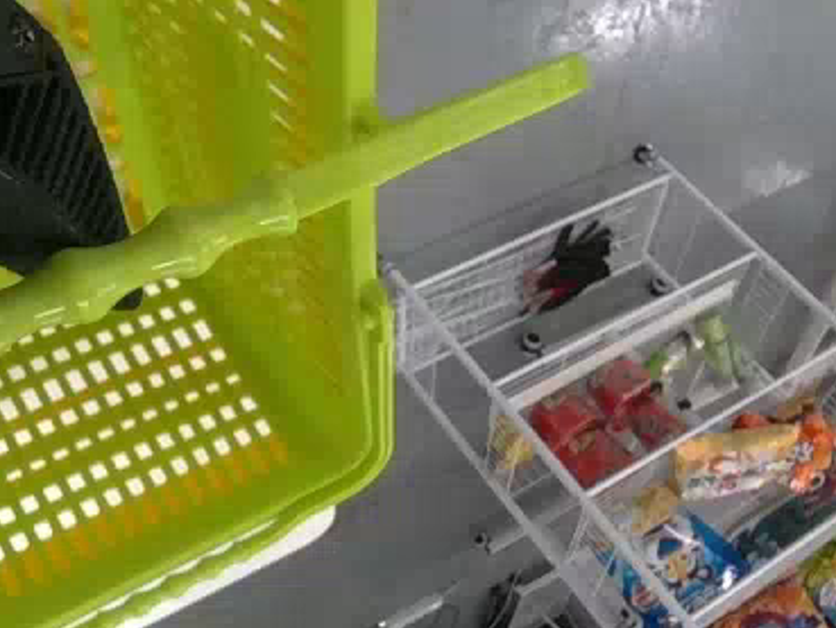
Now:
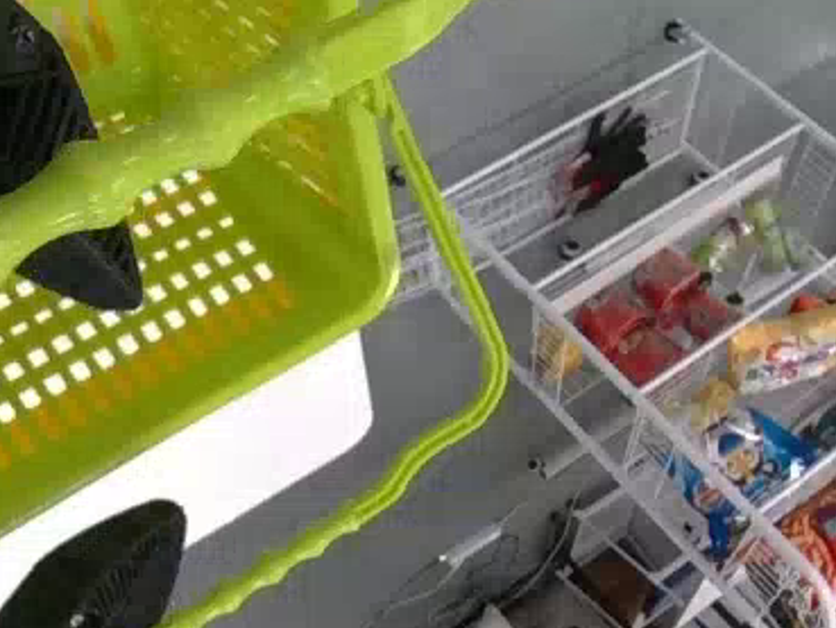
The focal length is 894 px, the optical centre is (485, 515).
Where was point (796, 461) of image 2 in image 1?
[730, 568]
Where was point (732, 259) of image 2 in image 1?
[683, 368]
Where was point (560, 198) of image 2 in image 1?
[525, 298]
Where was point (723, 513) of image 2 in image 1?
[658, 614]
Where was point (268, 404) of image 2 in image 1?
hidden
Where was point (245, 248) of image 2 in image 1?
[248, 404]
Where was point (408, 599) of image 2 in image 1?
out of view
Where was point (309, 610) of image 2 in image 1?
out of view
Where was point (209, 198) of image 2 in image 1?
[218, 355]
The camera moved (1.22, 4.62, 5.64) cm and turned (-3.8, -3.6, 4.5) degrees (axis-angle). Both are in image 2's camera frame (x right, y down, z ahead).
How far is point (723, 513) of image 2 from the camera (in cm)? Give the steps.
Match in image 1: (658, 614)
Lens distortion: small
Without the rotation = (658, 614) rotated by (3.8, 3.6, -4.5) degrees = (721, 539)
Disparity in y = 539 - 513 = 26 px
Pixels from centre = 539 - 515 = 24 px
Depth = (focal length * move down - pixels from centre * move ahead) / disparity = (894 * 4.62 - 24 * 5.64) / 26 = (4130.28 - 135.36) / 26 = 3994.92 / 26 = 153.7 cm
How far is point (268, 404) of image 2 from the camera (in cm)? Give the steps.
Match in image 1: hidden, so can't triangulate
Depth by eye ≈ 80.4 cm
